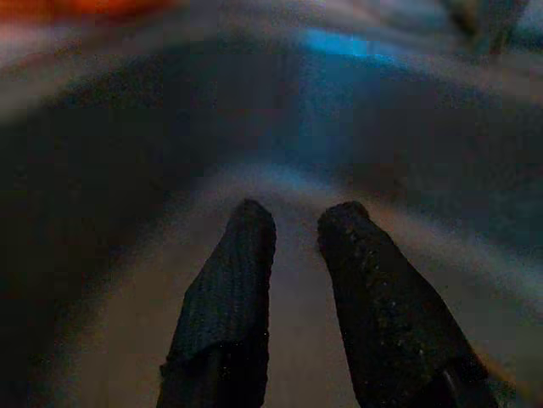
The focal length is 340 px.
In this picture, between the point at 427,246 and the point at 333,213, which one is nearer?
the point at 333,213

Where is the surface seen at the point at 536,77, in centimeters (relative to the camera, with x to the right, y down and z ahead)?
(21.1, -9.9, 26.8)

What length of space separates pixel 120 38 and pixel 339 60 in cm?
17.3

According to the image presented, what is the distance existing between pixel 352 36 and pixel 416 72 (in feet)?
0.208

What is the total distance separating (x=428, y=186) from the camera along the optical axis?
325 mm

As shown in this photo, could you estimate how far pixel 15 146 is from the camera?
0.171 metres

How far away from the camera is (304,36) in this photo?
0.953 ft

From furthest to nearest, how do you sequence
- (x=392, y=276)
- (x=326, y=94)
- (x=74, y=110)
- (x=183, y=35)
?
(x=326, y=94)
(x=183, y=35)
(x=74, y=110)
(x=392, y=276)

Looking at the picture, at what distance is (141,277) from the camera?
0.281 meters

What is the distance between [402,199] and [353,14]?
0.615 feet

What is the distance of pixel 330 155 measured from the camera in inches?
13.47

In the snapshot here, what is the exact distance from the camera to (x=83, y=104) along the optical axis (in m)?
0.202

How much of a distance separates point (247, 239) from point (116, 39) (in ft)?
0.731

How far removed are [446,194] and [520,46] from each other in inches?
5.71

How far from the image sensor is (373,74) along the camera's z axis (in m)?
0.287

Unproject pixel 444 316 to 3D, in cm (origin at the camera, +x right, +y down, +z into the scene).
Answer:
(3.1, 2.0, 6.0)

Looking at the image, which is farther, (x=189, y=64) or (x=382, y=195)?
(x=382, y=195)

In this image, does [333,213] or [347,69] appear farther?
[347,69]

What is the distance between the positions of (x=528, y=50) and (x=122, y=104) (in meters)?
0.345

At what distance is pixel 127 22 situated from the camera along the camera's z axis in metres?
0.254

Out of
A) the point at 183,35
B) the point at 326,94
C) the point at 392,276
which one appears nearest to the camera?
the point at 392,276

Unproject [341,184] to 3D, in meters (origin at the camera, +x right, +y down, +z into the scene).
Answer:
(0.074, -0.019, 0.357)

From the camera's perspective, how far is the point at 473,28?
27.1 centimetres
